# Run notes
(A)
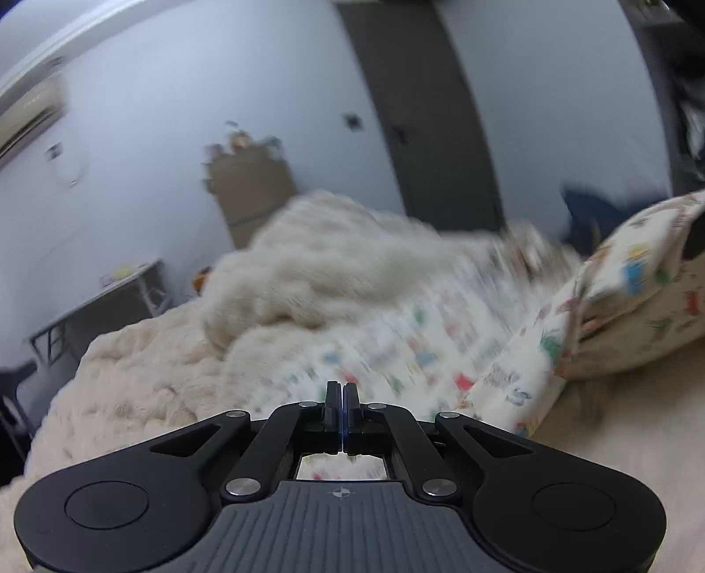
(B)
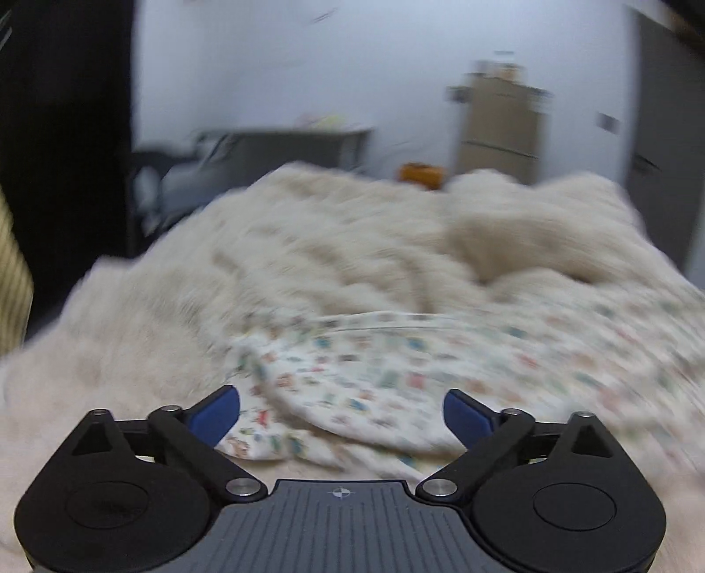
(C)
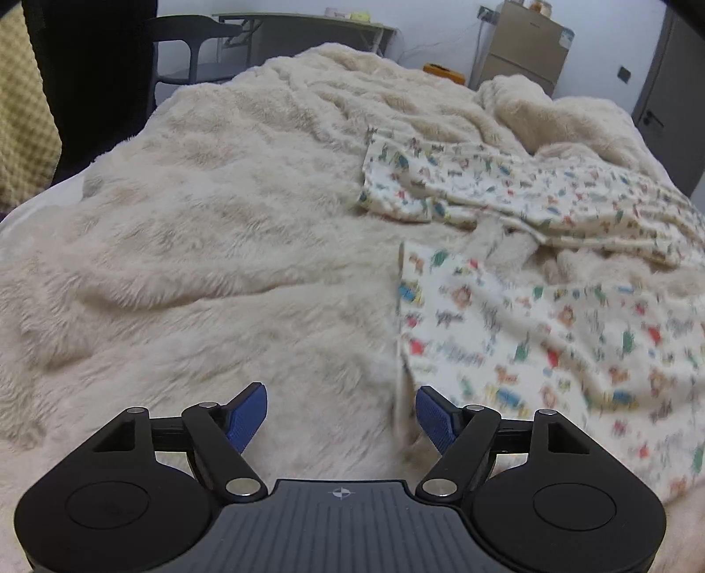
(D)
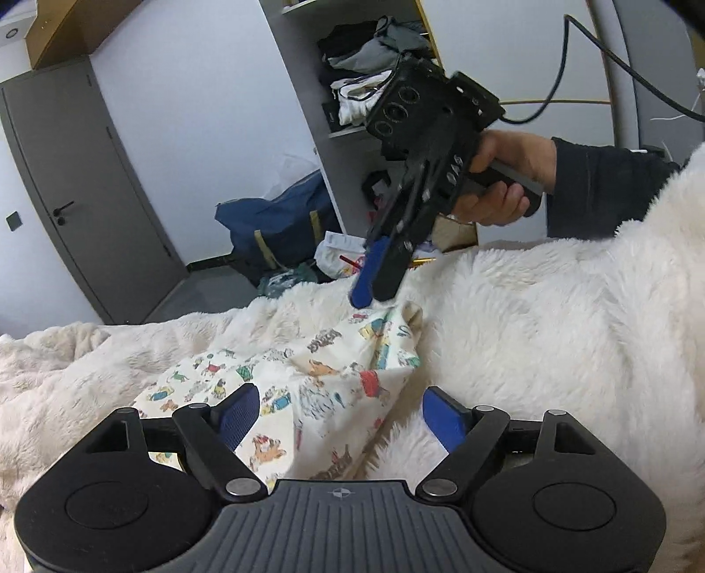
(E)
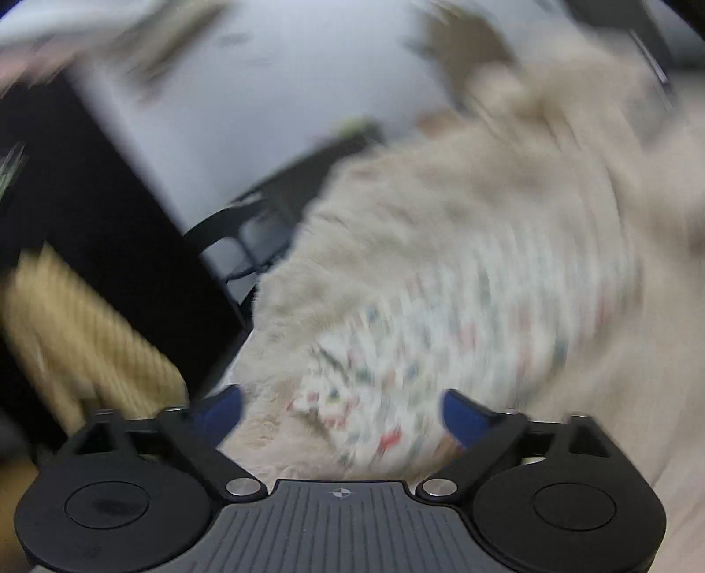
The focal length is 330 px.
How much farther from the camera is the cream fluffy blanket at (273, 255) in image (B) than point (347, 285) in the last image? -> 0.07 metres
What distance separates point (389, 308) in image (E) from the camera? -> roughly 0.40 metres
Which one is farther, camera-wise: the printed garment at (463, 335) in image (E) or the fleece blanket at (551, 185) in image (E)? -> the fleece blanket
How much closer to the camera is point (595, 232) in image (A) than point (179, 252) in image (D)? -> 1.19 metres
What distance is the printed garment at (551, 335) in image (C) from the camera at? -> roughly 0.20 metres
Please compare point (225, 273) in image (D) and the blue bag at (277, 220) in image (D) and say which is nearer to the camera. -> the blue bag at (277, 220) in image (D)
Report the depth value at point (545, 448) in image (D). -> roughly 0.07 metres
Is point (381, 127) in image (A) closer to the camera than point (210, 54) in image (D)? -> no
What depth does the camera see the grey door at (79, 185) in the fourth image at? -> roughly 1.42 metres
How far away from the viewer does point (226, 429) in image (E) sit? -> roughly 0.11 metres
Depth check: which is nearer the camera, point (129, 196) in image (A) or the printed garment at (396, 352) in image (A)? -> the printed garment at (396, 352) in image (A)
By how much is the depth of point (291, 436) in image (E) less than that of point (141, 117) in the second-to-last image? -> 1.27 metres
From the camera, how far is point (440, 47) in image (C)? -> roughly 1.33 metres
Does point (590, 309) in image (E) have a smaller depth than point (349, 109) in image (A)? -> yes
